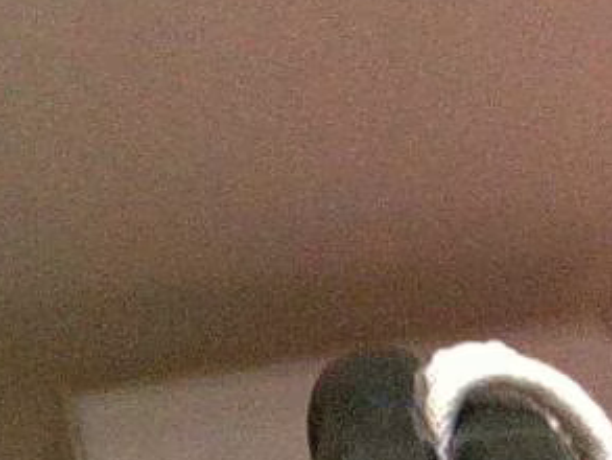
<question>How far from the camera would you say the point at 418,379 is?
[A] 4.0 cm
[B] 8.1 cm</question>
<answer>[B]</answer>
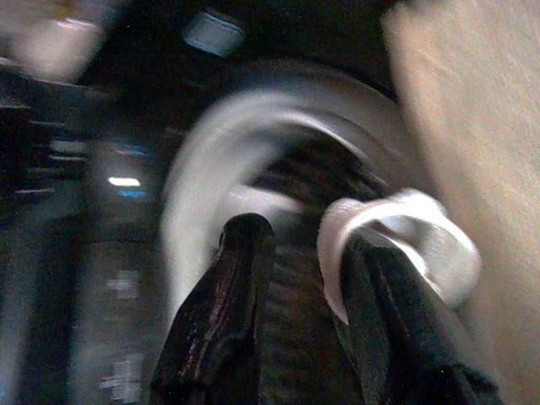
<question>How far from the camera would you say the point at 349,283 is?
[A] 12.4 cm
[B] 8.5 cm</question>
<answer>[B]</answer>
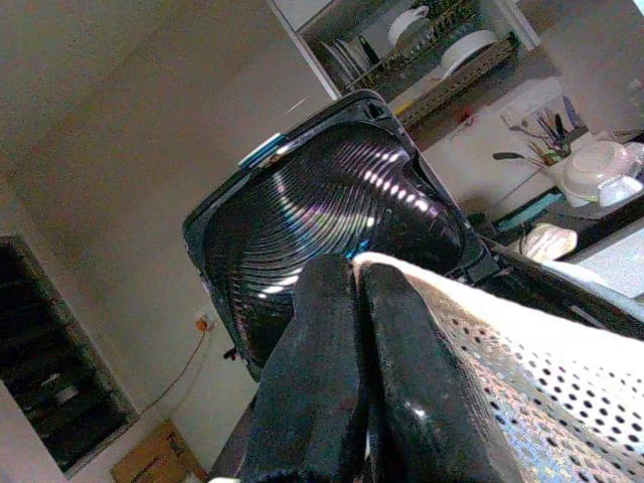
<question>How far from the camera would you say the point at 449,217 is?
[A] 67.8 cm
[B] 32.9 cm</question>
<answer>[A]</answer>
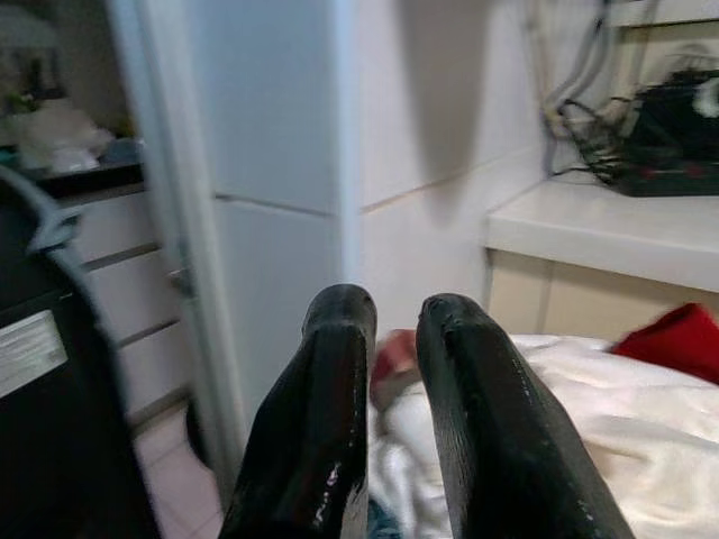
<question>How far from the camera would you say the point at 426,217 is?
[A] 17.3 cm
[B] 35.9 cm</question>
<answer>[B]</answer>
